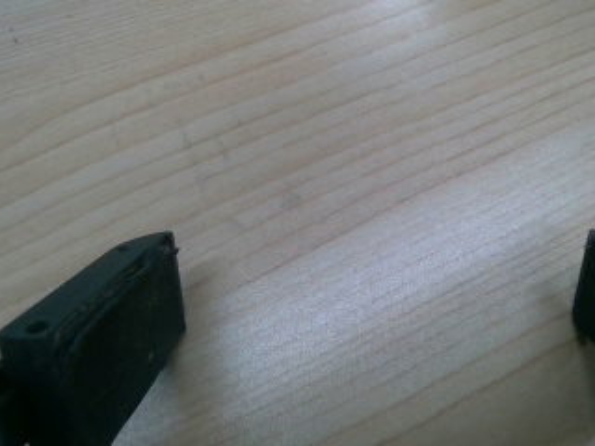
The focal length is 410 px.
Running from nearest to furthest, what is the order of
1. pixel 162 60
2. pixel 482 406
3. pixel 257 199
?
pixel 482 406 < pixel 257 199 < pixel 162 60

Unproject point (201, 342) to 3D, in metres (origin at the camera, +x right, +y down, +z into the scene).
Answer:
(-0.023, 0.029, 0.099)

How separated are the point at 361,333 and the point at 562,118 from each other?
89 millimetres

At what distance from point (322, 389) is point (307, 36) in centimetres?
11.1

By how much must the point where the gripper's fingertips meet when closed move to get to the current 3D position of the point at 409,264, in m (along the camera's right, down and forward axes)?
(0.008, 0.003, -0.011)

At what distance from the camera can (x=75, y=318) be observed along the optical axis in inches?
2.33

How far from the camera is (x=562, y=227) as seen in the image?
0.329ft

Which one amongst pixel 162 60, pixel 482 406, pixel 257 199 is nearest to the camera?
pixel 482 406

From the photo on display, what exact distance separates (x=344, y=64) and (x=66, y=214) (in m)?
0.094

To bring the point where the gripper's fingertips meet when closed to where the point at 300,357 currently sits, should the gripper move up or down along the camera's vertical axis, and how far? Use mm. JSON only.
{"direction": "down", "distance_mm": 24}

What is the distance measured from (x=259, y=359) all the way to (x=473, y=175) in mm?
75

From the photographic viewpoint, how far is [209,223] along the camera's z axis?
111mm

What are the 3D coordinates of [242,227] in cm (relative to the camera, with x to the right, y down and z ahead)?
(-1.4, 0.1, 11.0)

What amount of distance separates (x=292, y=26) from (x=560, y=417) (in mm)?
137

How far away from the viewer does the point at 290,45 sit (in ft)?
0.445

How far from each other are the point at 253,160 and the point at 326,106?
2.8 centimetres

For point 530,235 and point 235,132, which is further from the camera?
point 235,132

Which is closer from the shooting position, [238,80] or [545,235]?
[545,235]

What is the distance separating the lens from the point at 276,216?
0.361 feet

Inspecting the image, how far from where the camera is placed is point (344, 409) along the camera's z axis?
0.089 meters

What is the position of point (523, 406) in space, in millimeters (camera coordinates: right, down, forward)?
(50, 41, 84)

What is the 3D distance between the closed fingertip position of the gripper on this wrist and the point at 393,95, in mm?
49

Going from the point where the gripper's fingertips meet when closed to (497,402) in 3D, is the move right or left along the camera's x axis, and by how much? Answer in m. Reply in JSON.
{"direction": "right", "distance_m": 0.024}

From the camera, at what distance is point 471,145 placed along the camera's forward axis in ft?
0.371

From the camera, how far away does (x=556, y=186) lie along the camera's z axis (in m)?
0.105

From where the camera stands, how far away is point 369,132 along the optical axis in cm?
11.8
